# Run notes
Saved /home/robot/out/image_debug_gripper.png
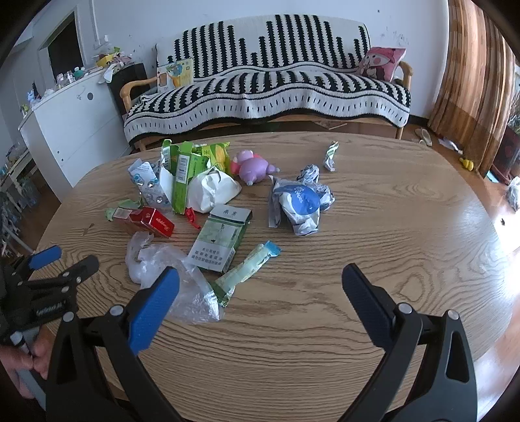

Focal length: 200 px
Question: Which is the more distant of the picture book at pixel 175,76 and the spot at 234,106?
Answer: picture book at pixel 175,76

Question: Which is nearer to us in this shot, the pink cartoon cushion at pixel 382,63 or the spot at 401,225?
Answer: spot at 401,225

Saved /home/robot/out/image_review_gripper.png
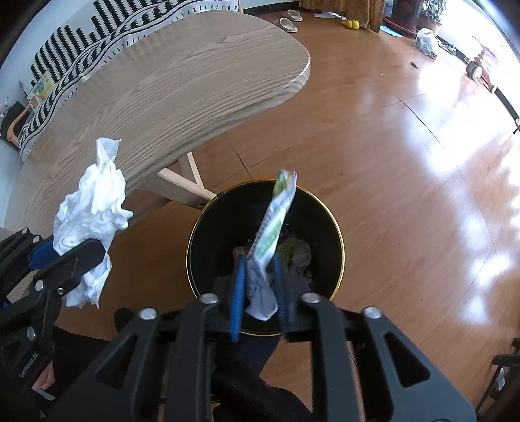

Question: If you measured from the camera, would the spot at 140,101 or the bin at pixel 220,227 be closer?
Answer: spot at 140,101

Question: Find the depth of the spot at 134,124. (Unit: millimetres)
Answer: 155

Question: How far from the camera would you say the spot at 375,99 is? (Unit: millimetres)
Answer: 666

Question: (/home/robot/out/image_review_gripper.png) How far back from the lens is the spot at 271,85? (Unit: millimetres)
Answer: 142

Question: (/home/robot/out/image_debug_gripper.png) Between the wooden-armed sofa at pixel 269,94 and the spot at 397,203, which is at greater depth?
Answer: wooden-armed sofa at pixel 269,94

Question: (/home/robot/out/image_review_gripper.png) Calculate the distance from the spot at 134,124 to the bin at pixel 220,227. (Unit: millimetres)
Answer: 268

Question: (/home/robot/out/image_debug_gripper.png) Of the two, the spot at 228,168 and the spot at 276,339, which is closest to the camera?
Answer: spot at 276,339

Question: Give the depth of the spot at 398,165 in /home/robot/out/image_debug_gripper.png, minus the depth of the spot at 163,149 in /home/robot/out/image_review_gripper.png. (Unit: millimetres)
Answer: 204

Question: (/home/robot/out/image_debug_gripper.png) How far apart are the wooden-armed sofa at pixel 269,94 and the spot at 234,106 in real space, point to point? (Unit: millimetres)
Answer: 176

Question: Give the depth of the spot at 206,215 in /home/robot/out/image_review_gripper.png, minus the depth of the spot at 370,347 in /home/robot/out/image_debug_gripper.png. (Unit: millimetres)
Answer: 171

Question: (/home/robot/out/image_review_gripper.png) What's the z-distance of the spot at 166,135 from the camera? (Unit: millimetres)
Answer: 140

